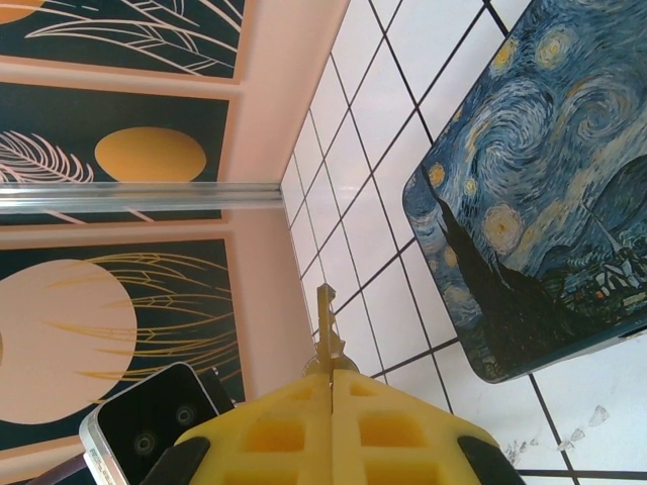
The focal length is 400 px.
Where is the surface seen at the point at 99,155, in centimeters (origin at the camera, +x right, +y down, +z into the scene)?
(-37.1, -15.2, 65.7)

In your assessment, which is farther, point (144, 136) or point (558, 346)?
point (144, 136)

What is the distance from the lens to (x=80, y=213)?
717 millimetres

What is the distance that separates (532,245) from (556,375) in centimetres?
12.4

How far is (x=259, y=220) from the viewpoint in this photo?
2.704ft

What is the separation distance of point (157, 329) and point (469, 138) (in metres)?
0.620

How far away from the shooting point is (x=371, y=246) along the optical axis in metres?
0.458

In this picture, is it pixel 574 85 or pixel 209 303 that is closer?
pixel 574 85

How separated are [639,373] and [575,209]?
115mm

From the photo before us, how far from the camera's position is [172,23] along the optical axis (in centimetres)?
48.9

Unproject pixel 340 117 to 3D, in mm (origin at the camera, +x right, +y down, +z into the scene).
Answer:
(22, -166, 514)

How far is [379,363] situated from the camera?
45.6 centimetres

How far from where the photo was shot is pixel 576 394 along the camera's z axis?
236 mm

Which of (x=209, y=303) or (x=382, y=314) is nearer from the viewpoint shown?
(x=382, y=314)

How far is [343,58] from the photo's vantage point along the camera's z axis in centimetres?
49.3

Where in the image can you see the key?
(326, 321)

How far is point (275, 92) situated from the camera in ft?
2.031

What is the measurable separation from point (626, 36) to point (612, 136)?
0.032m
